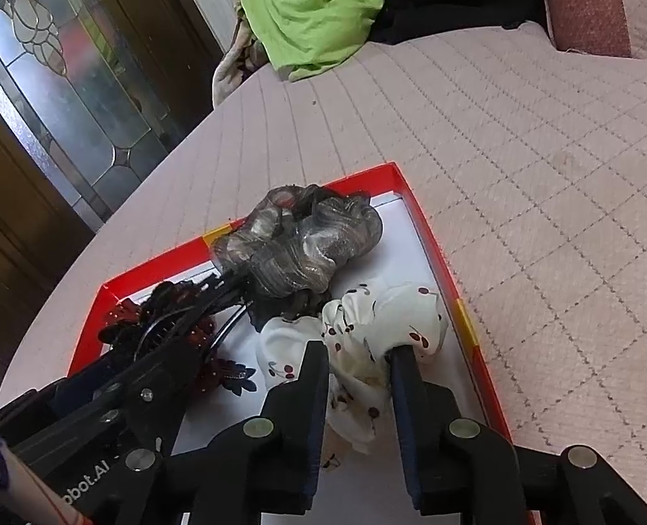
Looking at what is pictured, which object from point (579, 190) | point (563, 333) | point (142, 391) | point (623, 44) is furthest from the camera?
point (623, 44)

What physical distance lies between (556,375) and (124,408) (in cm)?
17.3

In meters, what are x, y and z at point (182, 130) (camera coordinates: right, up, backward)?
(-0.380, 0.347, -0.947)

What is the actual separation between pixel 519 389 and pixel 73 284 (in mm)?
496

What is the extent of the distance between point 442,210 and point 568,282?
0.10 meters

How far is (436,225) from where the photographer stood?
9.32 inches

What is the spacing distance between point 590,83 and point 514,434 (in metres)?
0.33

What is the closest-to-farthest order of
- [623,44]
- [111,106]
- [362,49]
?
[623,44] < [362,49] < [111,106]

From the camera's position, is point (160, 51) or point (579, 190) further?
point (160, 51)

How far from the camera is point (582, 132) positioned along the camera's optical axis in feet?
0.78

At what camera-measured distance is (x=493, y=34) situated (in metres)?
0.40

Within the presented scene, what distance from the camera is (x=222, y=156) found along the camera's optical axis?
46.0 cm

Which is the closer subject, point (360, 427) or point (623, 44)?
point (360, 427)

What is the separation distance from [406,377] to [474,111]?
290 mm

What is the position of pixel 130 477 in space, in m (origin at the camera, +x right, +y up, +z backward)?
(-0.040, -0.044, -0.063)

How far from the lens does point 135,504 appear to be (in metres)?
0.06

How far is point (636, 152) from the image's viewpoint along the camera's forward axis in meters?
0.20

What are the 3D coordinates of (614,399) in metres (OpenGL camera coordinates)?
(0.122, -0.060, -0.124)

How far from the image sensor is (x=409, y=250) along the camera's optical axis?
22.2cm

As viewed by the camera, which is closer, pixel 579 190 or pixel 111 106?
pixel 579 190

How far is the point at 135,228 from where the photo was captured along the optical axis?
433mm

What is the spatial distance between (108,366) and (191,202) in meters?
0.27

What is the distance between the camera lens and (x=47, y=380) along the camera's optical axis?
30.1 cm
